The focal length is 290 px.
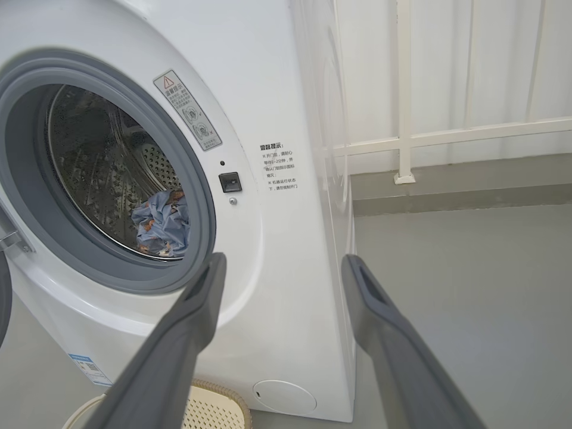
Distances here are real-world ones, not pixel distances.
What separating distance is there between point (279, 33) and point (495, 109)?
38.03 inches

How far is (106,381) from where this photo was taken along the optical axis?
1.883ft

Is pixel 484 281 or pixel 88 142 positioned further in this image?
pixel 484 281

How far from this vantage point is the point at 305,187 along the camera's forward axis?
0.271 m

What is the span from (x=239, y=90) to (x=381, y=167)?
907 millimetres

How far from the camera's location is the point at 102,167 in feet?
1.963

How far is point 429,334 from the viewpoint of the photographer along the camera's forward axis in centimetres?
59.4

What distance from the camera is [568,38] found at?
77.8 centimetres

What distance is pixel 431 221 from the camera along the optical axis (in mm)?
941

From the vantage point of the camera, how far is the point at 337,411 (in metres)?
0.427

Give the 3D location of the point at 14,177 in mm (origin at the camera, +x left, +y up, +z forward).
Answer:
(366, 50, 368)

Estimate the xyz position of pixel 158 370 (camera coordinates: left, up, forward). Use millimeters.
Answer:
(26, -32, 59)

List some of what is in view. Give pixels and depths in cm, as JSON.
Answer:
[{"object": "white railing", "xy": [490, 128], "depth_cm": 89.9}]

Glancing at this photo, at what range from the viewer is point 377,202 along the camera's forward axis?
3.239 ft

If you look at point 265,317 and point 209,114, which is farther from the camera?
point 265,317

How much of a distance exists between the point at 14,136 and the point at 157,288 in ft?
0.887

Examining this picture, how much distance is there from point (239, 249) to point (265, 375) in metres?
0.210

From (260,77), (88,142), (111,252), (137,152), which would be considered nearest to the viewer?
(260,77)
